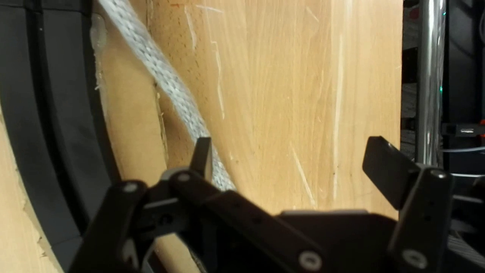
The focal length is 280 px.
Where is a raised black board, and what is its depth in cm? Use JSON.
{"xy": [68, 113], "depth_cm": 21.4}
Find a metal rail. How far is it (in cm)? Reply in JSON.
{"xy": [430, 83], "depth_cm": 32.4}
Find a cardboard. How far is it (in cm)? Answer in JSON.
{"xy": [133, 117], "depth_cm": 23.7}
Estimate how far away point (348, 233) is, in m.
0.086
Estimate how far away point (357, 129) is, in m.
0.303
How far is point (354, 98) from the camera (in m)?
0.298
